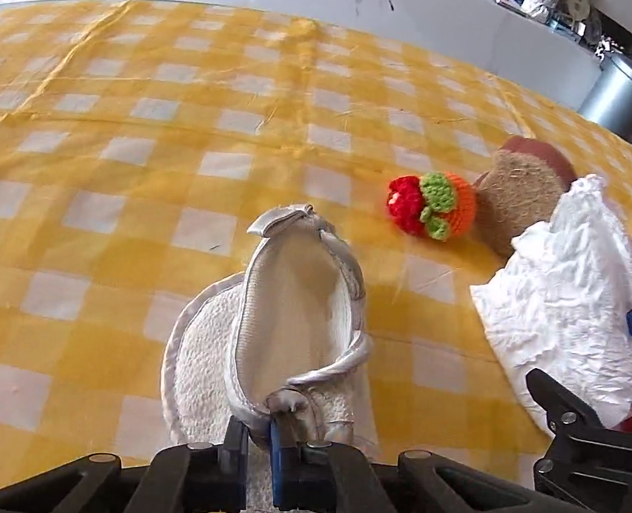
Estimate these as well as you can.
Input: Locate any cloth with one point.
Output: (574, 302)
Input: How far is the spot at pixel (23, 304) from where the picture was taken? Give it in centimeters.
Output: 18.4 cm
